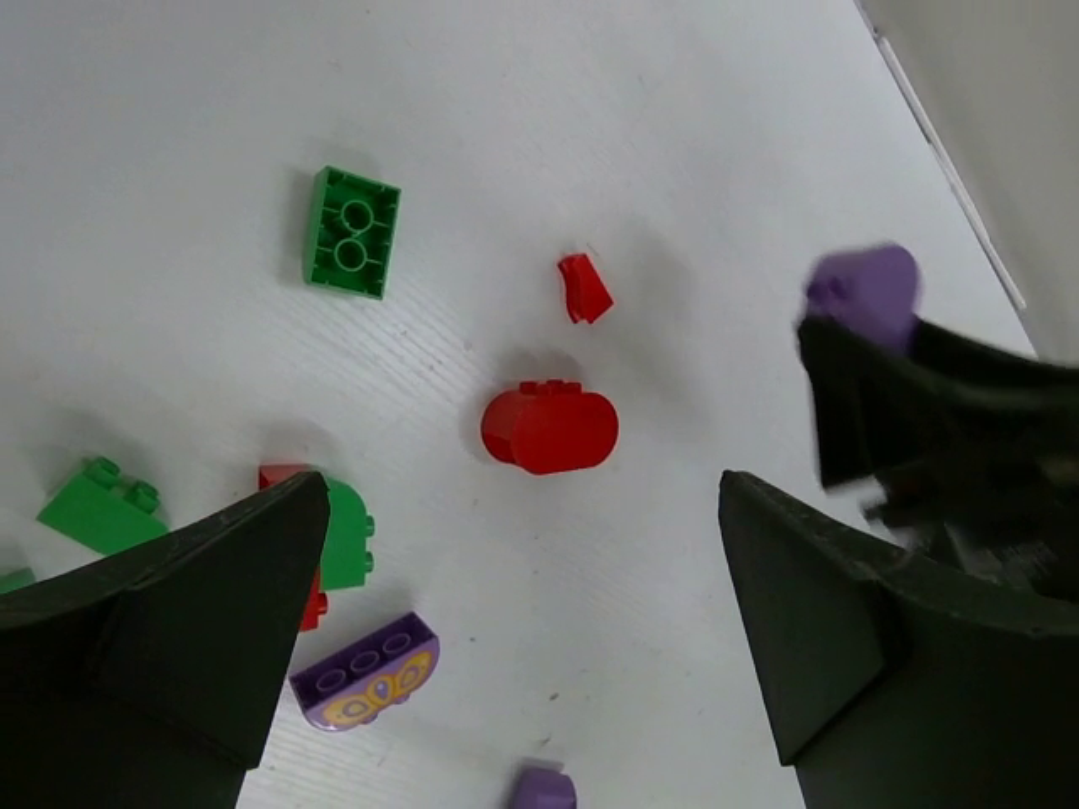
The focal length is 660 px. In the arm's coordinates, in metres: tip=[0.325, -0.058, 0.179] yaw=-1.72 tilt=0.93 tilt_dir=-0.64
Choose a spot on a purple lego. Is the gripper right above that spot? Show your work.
Purple lego: pixel (376, 673)
Where the gripper would land: (327, 419)
Offset right in the image: about 0.009 m
Offset up in the image: about -0.110 m
Image right, in the arm's axes = (cos(yaw), sin(yaw)) = (cos(-1.72), sin(-1.72)) = (-0.149, -0.989)
Image up, in the arm's axes = (-sin(yaw), cos(yaw)) = (0.989, -0.149)
Move = offset right * image right + offset up * image up = 0.009 * (-0.149, -0.989) + (-0.110) * (0.989, -0.149) = (-0.110, 0.007) m
Target = tip + move = (0.325, -0.058) + (-0.110, 0.007) = (0.215, -0.051) m
Distance to move = sqrt((-0.110)^2 + 0.007^2) = 0.110 m
Lined up (within 0.02 m)? 0.110 >= 0.02, so no
